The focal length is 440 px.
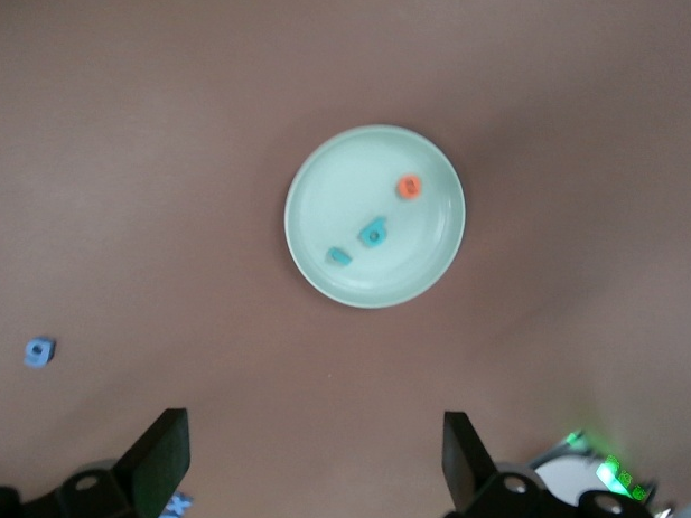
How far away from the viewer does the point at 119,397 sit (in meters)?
0.511

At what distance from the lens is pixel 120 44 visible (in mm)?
411

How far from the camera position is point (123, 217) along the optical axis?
455mm

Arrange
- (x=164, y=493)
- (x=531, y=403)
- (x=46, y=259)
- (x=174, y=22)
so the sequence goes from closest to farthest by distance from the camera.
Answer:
1. (x=164, y=493)
2. (x=174, y=22)
3. (x=46, y=259)
4. (x=531, y=403)

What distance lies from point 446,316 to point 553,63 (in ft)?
1.019

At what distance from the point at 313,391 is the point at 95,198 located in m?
0.330

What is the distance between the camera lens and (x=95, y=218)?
0.452 metres

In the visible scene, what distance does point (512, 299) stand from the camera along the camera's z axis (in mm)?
544

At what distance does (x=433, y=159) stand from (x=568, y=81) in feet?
0.584

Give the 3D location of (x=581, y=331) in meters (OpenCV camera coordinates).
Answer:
(0.316, 0.097, 0.572)

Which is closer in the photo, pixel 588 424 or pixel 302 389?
pixel 302 389

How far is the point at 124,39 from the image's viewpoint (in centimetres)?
41.0

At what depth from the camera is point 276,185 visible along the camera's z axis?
467 millimetres

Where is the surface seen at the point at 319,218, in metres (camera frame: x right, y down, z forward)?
(-0.028, -0.044, 0.478)

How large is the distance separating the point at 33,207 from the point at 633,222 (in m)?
0.686

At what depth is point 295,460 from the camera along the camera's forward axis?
57.0 cm

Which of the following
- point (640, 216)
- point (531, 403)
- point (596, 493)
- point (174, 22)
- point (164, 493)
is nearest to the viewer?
point (596, 493)

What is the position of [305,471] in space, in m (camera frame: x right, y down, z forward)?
(-0.054, 0.286, 0.577)

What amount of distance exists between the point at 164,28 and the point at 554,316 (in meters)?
0.554

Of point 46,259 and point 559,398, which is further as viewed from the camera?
point 559,398

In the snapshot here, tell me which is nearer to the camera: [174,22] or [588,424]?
[174,22]

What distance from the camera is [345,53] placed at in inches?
17.31

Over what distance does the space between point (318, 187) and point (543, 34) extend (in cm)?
29.1
